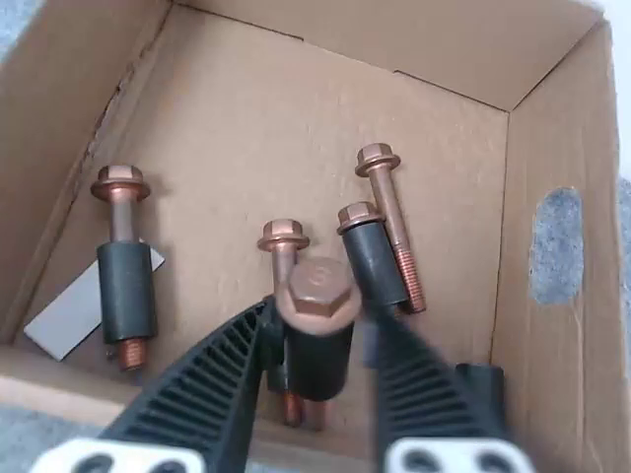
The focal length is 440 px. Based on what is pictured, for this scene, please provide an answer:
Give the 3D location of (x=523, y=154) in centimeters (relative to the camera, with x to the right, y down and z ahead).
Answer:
(9.6, -4.0, 21.6)

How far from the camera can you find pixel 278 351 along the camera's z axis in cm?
12.0

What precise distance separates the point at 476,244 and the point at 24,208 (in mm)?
182

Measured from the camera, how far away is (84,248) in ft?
0.56

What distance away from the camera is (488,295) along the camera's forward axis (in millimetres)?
202

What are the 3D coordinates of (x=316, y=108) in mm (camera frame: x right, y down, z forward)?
(-4, -62, 214)

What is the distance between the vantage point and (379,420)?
87 millimetres

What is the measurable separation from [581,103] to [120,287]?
195 mm

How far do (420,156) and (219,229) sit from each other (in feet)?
0.34

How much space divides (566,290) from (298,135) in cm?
12.9

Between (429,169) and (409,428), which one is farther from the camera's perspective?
(429,169)

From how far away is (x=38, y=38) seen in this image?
0.435 feet

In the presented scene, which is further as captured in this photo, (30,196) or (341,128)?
(341,128)

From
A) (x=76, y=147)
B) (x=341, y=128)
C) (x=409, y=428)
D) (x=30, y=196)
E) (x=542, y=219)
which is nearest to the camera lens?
(x=409, y=428)

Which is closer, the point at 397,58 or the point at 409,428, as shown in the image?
the point at 409,428

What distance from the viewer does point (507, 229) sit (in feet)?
0.69

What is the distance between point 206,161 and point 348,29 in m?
0.09

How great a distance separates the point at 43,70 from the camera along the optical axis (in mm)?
138

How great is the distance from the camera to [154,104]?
195mm

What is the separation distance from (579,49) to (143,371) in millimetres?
224

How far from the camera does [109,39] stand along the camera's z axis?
17.0cm

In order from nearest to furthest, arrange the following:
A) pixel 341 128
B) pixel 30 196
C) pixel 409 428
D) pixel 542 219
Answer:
pixel 409 428 < pixel 30 196 < pixel 542 219 < pixel 341 128

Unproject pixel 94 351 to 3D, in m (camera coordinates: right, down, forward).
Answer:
(-0.083, 0.041, 0.161)
